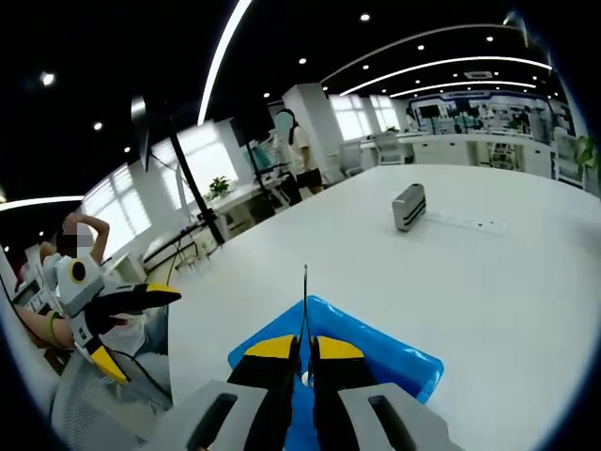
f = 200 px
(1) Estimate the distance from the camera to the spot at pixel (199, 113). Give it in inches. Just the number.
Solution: 105.9
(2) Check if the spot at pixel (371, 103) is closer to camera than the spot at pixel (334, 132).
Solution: No.
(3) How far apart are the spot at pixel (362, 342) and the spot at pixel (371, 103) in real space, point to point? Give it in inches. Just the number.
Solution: 262.0
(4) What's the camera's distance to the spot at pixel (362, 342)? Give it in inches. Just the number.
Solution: 6.5
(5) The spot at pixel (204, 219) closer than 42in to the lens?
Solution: Yes.
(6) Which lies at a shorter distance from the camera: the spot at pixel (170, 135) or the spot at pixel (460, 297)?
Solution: spot at pixel (460, 297)
